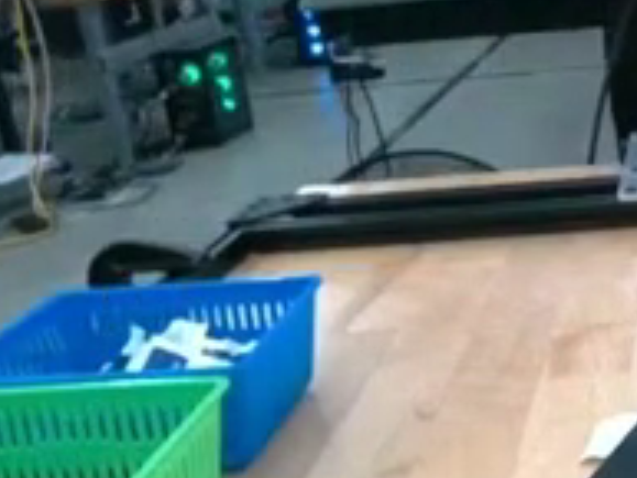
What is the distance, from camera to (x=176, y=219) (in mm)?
3469

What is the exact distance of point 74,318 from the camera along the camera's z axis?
0.63 m

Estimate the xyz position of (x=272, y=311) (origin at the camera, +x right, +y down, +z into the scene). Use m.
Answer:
(-0.020, 0.038, 0.583)

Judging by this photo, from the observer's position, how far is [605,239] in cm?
71.9

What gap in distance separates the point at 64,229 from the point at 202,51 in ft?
3.01

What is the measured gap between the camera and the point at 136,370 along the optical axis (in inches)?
23.01

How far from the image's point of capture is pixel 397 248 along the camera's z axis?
2.591ft

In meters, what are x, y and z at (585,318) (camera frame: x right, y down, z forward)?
(0.152, 0.046, 0.602)

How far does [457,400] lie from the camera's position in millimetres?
538

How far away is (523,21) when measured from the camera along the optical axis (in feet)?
3.82

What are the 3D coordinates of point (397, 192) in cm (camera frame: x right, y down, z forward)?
(6.6, -3.7, 88.1)

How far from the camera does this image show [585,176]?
81.9 cm

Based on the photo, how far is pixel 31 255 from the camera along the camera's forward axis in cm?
341.2
